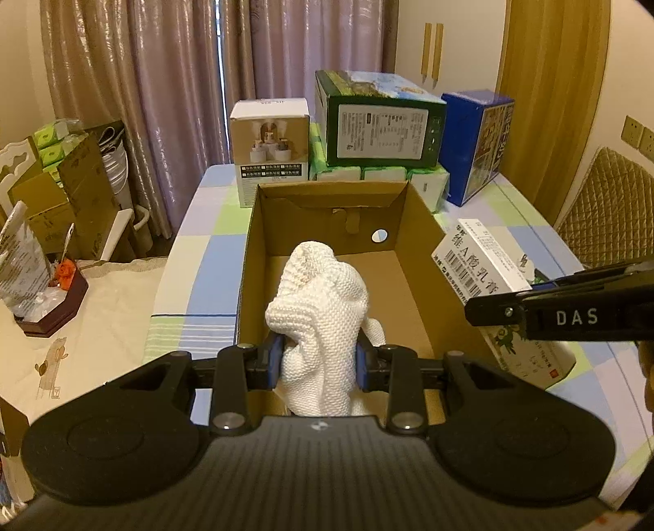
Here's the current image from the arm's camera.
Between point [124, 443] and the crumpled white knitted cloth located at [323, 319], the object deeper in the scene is the crumpled white knitted cloth located at [323, 319].
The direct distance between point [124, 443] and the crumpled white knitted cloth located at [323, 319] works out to 0.091 m.
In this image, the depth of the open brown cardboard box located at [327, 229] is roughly 0.447 m.
